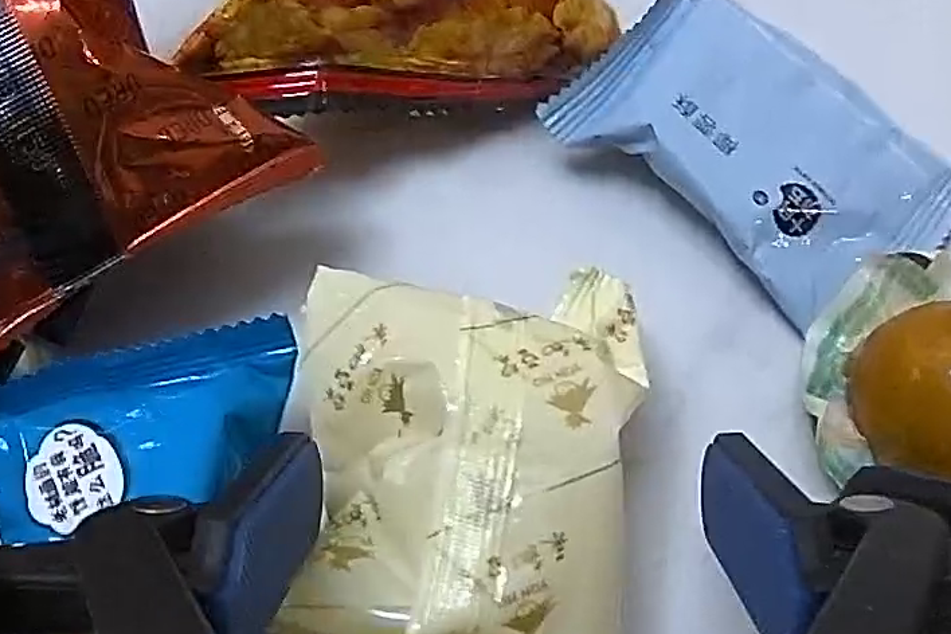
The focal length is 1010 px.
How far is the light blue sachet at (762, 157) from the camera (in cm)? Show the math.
Physical size ≈ 7.3 cm
Edge pixels: (618, 44), (885, 253)
Size in pixels = √((885 - 618)² + (253 - 44)²) = 339 px
Distance from the camera = focal length × physical size / size in pixels = 1010 × 7.3 / 339 = 21.7 cm
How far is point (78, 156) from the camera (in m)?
0.161
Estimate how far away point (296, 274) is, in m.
0.208
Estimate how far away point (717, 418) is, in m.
0.193
